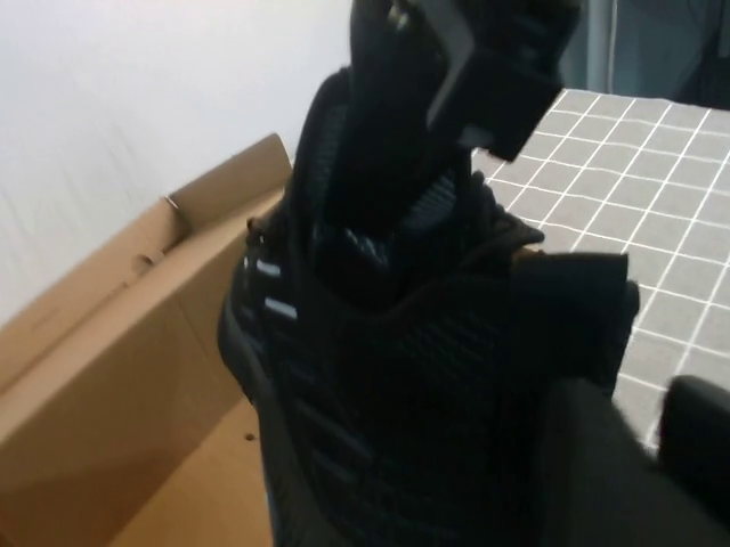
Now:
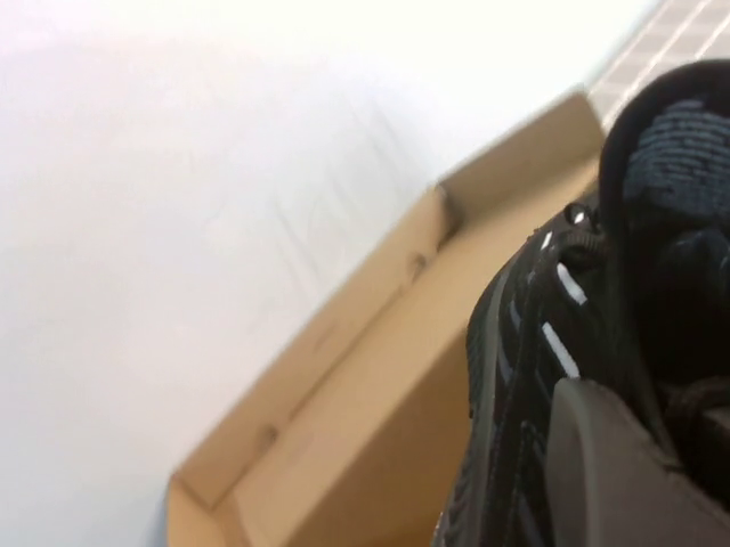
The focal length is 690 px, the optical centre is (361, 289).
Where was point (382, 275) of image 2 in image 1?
[108, 270]
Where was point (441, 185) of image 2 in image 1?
[172, 198]
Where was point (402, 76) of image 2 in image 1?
[141, 98]
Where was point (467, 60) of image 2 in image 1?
[203, 95]
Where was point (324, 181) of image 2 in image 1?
[57, 178]
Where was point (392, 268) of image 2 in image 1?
[119, 265]
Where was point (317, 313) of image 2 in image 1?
[38, 299]
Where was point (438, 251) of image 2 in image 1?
[165, 254]
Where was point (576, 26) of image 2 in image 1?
[302, 86]
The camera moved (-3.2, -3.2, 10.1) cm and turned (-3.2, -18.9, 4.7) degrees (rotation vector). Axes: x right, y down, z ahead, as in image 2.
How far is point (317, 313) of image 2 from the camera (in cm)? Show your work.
Match in image 1: (38, 299)
Lens distortion: small
Corrected for the turn = (38, 299) rotated by (3.2, 18.9, -4.7) degrees = (286, 276)
Shift in y = 276 - 313 = -37 px
Pixels from centre = 276 - 289 = -13 px
Depth = (focal length * move down - pixels from centre * move ahead) / shift = (690 * (-3.2) - (-13) * 10.1) / (-37) = (-2208 - (-131.3)) / (-37) = -2076.7 / (-37) = 56.1 cm
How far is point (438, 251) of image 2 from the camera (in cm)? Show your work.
Match in image 1: (165, 254)
Lens distortion: small
Corrected for the turn = (165, 254) rotated by (3.2, 18.9, -4.7) degrees = (394, 223)
Shift in x = 394 - 438 = -44 px
Pixels from centre = 394 - 361 = 33 px
Depth = (focal length * move right - pixels from centre * move ahead) / shift = (690 * (-3.2) - 33 * 10.1) / (-44) = (-2208 - 333.3) / (-44) = -2541.3 / (-44) = 57.8 cm
